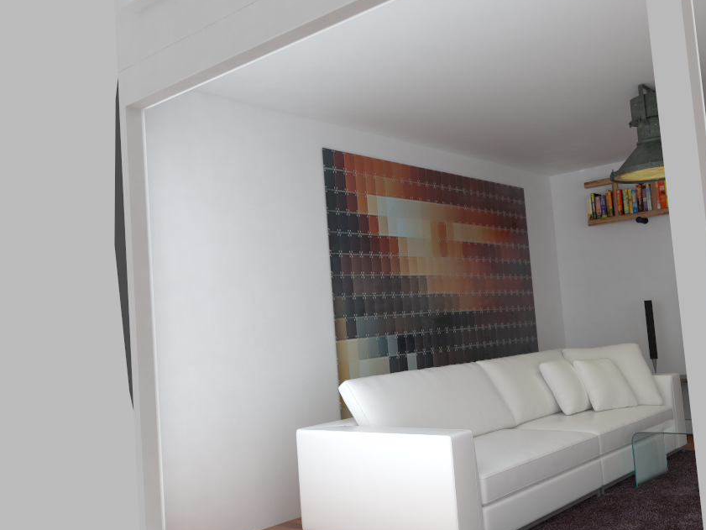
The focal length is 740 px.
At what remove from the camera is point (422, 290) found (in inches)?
223

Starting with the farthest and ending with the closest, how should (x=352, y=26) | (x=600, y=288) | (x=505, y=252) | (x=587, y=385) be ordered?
(x=600, y=288) > (x=505, y=252) > (x=587, y=385) > (x=352, y=26)

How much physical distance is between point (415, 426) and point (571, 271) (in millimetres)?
3947

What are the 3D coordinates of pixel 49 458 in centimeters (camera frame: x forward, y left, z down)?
(477, 194, 124)

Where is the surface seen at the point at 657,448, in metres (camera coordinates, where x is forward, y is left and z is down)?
(4.81, -1.97, 1.19)

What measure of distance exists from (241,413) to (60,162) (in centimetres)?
236

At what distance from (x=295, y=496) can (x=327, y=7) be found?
113 inches

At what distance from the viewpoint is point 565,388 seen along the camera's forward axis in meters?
5.08

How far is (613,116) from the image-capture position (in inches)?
214

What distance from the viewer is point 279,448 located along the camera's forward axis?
4406 millimetres

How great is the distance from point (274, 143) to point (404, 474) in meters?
2.25

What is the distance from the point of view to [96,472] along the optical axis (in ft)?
16.3

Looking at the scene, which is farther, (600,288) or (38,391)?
(600,288)

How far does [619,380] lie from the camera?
5274mm

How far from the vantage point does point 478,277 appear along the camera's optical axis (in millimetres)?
6270

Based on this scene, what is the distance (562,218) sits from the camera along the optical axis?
744 centimetres

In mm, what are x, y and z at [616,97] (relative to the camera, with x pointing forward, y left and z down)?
(4968, -1759, -1114)

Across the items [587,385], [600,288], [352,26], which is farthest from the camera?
[600,288]

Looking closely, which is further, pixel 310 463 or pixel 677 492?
pixel 677 492

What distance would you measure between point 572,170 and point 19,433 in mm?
5382

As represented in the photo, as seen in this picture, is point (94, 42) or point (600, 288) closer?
point (94, 42)

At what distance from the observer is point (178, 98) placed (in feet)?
13.6

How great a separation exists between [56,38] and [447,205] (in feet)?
10.3
